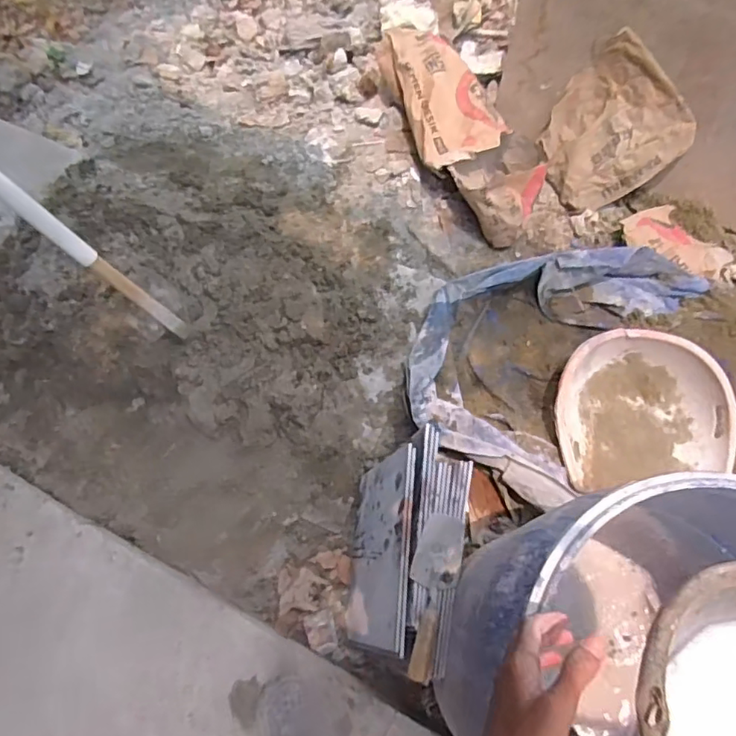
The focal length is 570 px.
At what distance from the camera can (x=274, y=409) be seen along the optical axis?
1.496 m

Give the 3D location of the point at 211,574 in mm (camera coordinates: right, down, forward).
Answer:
(-386, 509, 1411)

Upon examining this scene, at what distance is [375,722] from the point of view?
1.179 metres

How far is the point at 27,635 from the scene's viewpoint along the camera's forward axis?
131.9cm

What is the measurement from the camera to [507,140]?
5.705 feet

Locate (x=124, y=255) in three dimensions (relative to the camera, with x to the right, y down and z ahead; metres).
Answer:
(-0.679, -0.314, 1.594)

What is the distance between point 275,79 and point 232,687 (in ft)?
6.037

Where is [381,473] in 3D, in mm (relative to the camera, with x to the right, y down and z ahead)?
(31, 249, 1353)

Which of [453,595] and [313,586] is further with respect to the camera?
[313,586]

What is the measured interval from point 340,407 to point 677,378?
881 millimetres

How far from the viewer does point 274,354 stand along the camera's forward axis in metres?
1.501

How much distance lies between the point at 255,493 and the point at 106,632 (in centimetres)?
45.3

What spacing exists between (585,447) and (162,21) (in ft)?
7.091

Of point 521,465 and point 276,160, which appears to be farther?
point 276,160

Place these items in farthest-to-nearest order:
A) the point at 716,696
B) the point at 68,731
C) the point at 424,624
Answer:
1. the point at 68,731
2. the point at 424,624
3. the point at 716,696

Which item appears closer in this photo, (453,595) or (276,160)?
(453,595)

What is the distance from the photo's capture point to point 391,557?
116.1cm

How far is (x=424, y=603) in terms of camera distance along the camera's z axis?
1.035m

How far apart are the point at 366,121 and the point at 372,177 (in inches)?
8.41

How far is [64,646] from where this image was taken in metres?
1.318

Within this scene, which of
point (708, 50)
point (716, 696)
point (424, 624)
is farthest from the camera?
point (708, 50)

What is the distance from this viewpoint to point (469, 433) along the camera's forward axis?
138.2cm

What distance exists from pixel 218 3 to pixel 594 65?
1462 mm
